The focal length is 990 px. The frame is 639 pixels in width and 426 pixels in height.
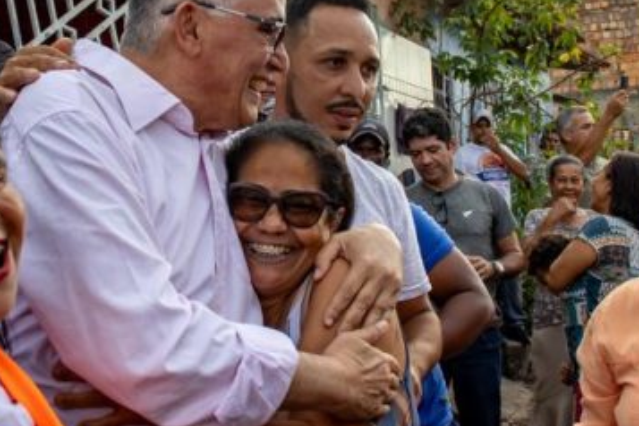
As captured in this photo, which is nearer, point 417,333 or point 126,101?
point 126,101

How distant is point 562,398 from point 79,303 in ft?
15.3

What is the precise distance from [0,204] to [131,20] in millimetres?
695

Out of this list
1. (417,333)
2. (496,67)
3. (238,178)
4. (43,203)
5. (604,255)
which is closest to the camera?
(43,203)

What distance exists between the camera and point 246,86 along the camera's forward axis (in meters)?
2.22

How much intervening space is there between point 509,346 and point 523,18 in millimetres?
4020

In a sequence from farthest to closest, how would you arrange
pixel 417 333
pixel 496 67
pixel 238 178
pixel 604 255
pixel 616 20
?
1. pixel 616 20
2. pixel 496 67
3. pixel 604 255
4. pixel 417 333
5. pixel 238 178

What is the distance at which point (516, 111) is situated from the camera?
36.7 ft

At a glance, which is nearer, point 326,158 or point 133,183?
point 133,183

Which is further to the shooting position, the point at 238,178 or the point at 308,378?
the point at 238,178

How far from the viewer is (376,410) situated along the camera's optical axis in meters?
1.98

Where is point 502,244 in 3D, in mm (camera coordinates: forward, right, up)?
(5938, 1075, -180)

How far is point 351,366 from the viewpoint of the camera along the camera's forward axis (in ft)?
6.44

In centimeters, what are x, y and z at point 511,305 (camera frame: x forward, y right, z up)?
(700, 132, -63)

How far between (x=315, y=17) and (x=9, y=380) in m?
1.60

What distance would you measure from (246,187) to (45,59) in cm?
57

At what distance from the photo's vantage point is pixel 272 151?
2.24m

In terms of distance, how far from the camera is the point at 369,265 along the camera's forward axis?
2131 millimetres

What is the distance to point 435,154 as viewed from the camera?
229 inches

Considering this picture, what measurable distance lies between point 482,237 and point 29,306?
416 centimetres

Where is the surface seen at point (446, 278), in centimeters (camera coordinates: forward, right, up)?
(329, 41, -21)

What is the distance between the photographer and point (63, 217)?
182cm

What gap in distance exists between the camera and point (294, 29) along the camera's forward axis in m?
3.03
